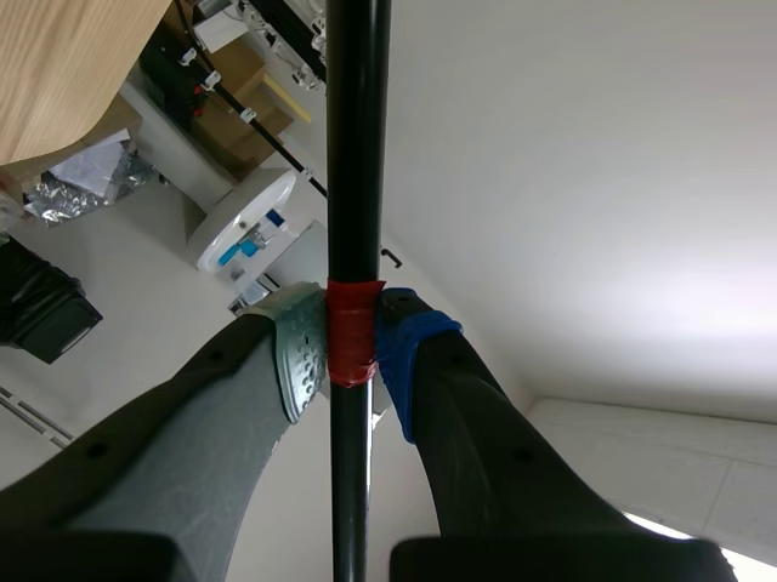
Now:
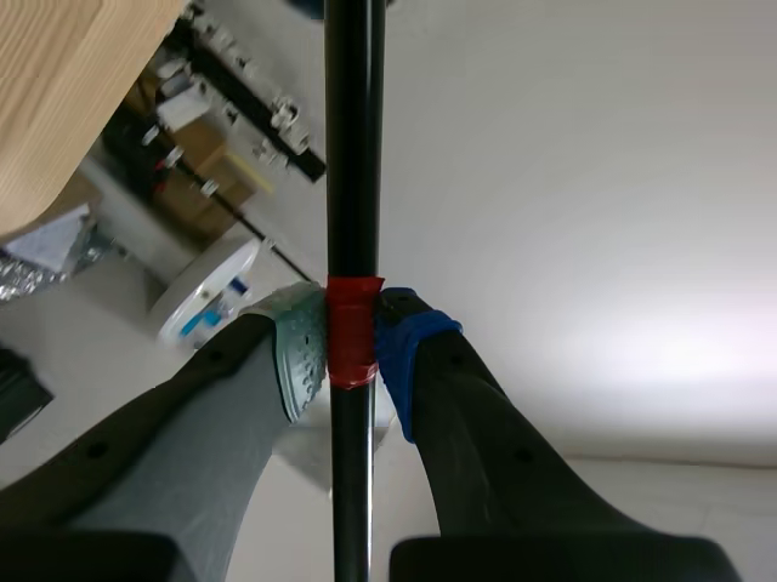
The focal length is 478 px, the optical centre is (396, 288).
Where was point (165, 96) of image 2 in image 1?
[203, 14]
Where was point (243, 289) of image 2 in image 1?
[279, 221]
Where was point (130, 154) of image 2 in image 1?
[168, 78]
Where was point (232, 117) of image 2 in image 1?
[271, 39]
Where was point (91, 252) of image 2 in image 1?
[133, 178]
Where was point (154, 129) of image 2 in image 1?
[192, 50]
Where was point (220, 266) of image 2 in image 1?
[257, 196]
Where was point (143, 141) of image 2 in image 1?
[181, 62]
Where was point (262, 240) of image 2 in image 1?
[300, 171]
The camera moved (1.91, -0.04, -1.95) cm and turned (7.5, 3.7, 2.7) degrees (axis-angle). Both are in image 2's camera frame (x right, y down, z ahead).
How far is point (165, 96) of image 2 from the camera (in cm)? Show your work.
In image 1: (203, 14)
Lens distortion: small
With the camera's turn undone = (203, 14) rotated by (-7.5, -3.7, -2.7) degrees = (169, 95)
Disparity in x = 169 - 165 = 4 px, too small to triangulate
Depth ~ 170.6 cm
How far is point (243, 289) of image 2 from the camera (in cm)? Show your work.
In image 1: (279, 221)
Lens distortion: small
With the camera's turn undone = (279, 221) rotated by (-7.5, -3.7, -2.7) degrees = (245, 290)
Disparity in x = 245 - 243 = 2 px, too small to triangulate
Depth ~ 231.7 cm
